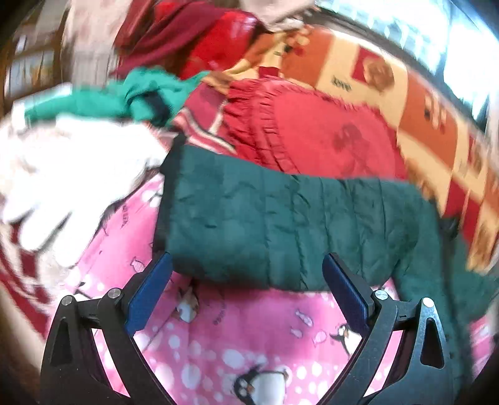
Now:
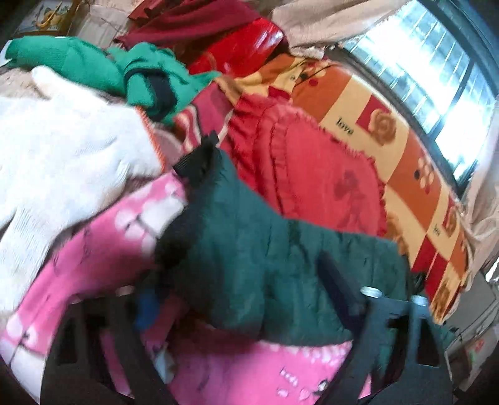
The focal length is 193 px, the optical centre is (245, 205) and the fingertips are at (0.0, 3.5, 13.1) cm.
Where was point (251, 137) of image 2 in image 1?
[244, 117]
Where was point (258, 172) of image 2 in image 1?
[255, 142]
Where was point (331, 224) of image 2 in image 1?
[334, 173]
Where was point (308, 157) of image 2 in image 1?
[300, 120]
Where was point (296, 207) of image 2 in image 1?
[293, 165]
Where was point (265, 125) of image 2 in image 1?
[254, 103]
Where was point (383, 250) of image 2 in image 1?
[392, 191]
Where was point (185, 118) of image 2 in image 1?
[180, 119]
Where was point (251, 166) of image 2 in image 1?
[248, 139]
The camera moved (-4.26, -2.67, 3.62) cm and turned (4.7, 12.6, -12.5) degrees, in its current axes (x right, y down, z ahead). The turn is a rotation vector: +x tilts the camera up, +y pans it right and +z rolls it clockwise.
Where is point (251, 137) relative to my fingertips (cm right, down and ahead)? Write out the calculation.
Same point in image 1: (244, 117)
Lens distortion: small
With the camera's turn undone = (244, 117) rotated by (-4.7, -12.6, 12.5) degrees = (219, 132)
Disparity in x = 219 - 251 = -32 px
Pixels from centre = 219 - 245 = -26 px
Depth = (focal length · move right - pixels from centre · move ahead) / disparity = (193 · (-4.26) - (-26) · 3.62) / (-32) = (-822.18 - (-94.12)) / (-32) = -728.06 / (-32) = 22.8 cm
Right of the camera ≈ 0.8 cm
Down from the camera ≈ -8.4 cm
Offset = (right, down, depth) - fingertips = (0.8, -8.4, 22.8) - (0.0, 3.5, 13.1) = (0.8, -11.9, 9.7) cm
Between the fingers? no
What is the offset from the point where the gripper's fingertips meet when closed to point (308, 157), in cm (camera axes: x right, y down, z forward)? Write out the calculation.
Same point in image 1: (300, 120)
Lens distortion: too large to triangulate
Depth ≈ 25.8 cm
Right of the camera ≈ 9.0 cm
Down from the camera ≈ -6.9 cm
Offset = (right, down, depth) - fingertips = (9.0, -6.9, 25.8) - (0.0, 3.5, 13.1) = (9.0, -10.4, 12.7) cm
Between the fingers? no
